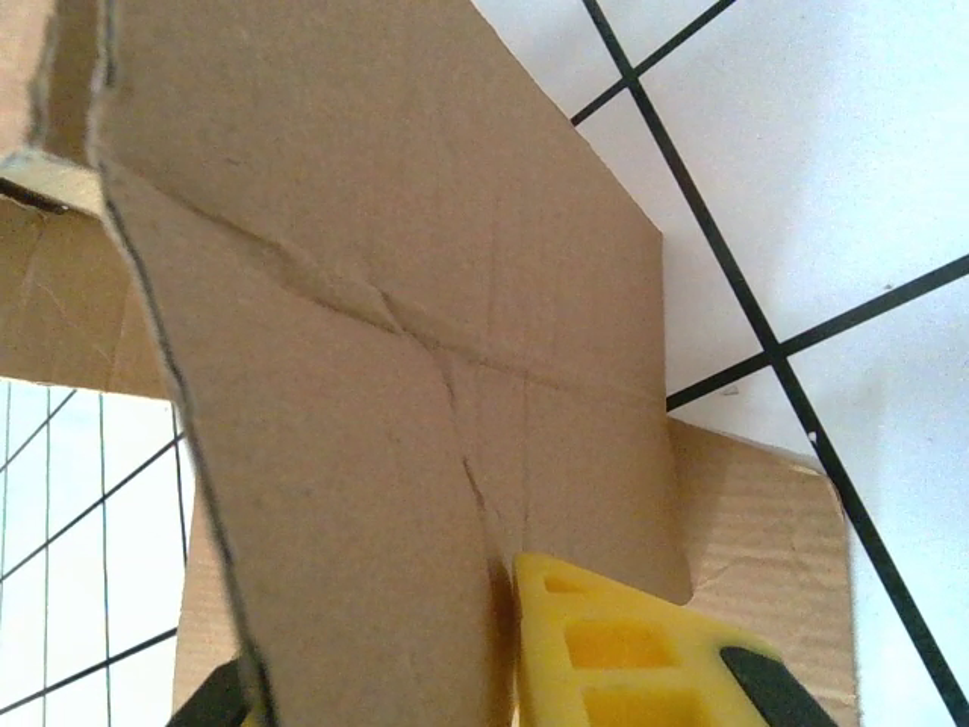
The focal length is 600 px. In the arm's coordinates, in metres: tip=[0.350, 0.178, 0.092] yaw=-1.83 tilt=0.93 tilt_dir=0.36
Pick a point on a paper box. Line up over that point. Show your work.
Paper box: at (398, 291)
Going straight down, the gripper lands at: (652, 565)
Offset right in the image: about 0.001 m
Offset up in the image: about 0.042 m
Image right, in the arm's axes = (cos(yaw), sin(yaw)) = (cos(-1.83), sin(-1.83)) = (-0.256, -0.967)
Image up, in the arm's axes = (-sin(yaw), cos(yaw)) = (0.967, -0.256)
Move = offset right * image right + offset up * image up = 0.001 * (-0.256, -0.967) + 0.042 * (0.967, -0.256) = (0.040, -0.012) m
New position = tip + move = (0.350, 0.178) + (0.040, -0.012) = (0.390, 0.166) m
Length of the move = sqrt(0.040^2 + (-0.012)^2) = 0.042 m
Lined up to begin with (within 0.02 m)? 0.042 >= 0.02, so no
